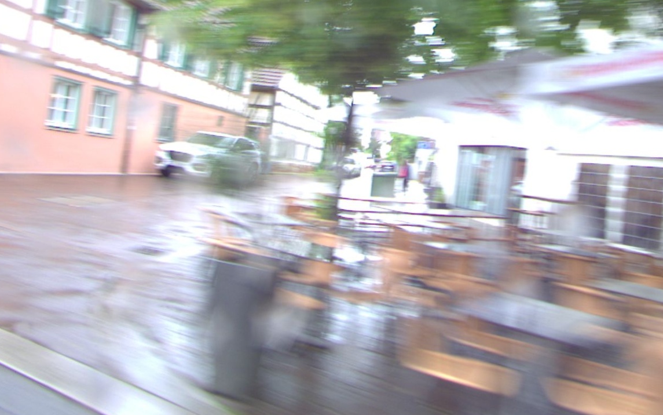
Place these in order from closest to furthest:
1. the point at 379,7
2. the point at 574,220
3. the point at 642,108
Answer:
the point at 379,7
the point at 642,108
the point at 574,220

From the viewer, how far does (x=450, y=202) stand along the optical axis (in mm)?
19679

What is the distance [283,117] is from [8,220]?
22361 mm

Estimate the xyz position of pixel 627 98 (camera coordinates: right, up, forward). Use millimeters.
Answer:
(2797, 984, 5031)

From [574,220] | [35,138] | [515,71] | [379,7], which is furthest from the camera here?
[35,138]

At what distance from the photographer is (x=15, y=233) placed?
318 inches

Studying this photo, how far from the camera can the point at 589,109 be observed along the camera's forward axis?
4.90 m

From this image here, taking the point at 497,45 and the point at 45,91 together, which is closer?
the point at 497,45

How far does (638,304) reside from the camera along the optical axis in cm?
1123

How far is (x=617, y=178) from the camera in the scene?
39.1 feet

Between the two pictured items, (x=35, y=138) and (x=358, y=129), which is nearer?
(x=358, y=129)

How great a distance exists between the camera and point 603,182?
14.4 metres

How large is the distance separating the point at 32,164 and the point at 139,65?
461 cm

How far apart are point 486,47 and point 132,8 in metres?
13.1

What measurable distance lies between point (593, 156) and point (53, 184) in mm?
12310

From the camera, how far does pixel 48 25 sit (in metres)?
15.0

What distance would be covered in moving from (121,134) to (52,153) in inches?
103

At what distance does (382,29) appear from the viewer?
3.59 meters

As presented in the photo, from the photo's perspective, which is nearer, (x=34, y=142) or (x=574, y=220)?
(x=574, y=220)

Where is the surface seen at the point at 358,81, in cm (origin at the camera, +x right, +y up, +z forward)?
(33, 144, 674)

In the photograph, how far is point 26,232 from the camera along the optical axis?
8247mm

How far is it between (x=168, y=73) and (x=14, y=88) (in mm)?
6069

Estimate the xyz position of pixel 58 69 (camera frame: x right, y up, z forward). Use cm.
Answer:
(-679, 339, 1540)
